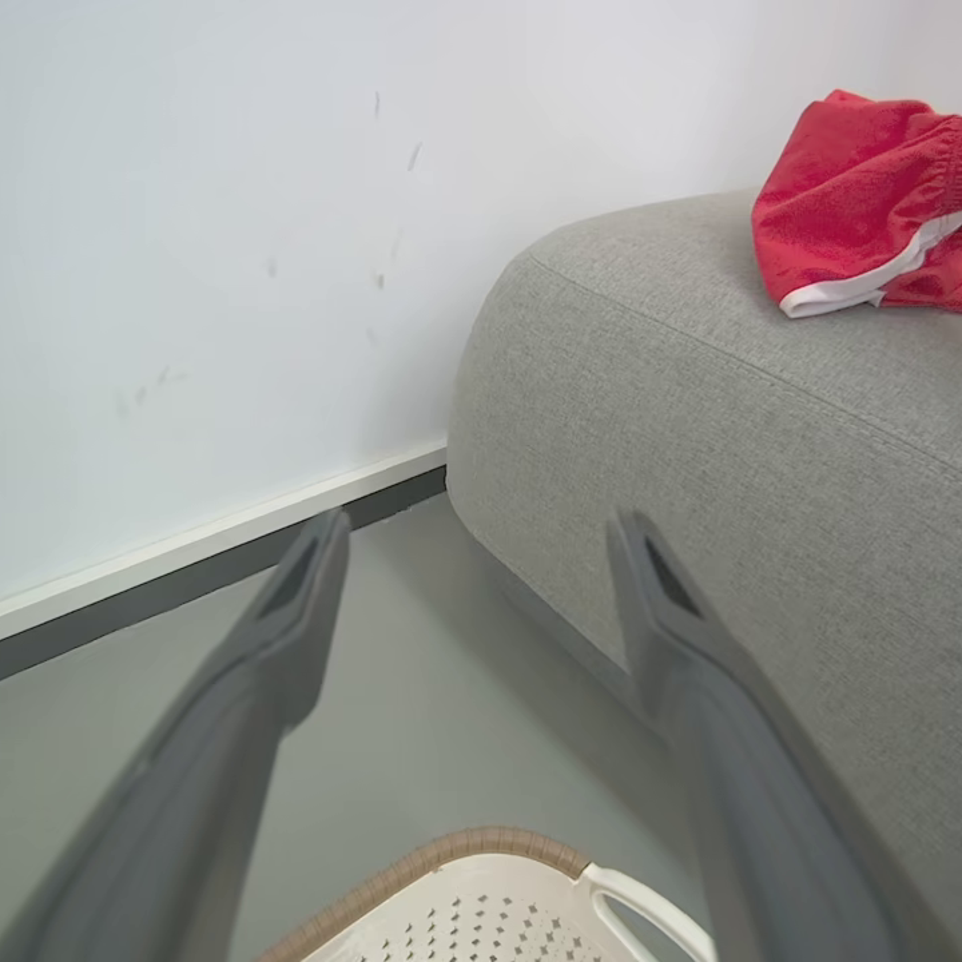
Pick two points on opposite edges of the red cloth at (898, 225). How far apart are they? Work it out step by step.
True size ~ 10.3 cm
Opposite edges: (898, 304), (899, 101)
Size in the image = sqrt((899 - 898)**2 + (304 - 101)**2) = 203 px
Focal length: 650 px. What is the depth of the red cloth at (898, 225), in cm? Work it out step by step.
Distance from the camera = focal length * true size / size in the image = 650 * 10.3 / 203 = 33.0 cm
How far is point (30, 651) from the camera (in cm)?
48.0
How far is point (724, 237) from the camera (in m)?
0.406
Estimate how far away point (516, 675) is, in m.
0.544
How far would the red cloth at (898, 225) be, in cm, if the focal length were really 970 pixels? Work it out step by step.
Distance from the camera = focal length * true size / size in the image = 970 * 10.3 / 203 = 49.2 cm
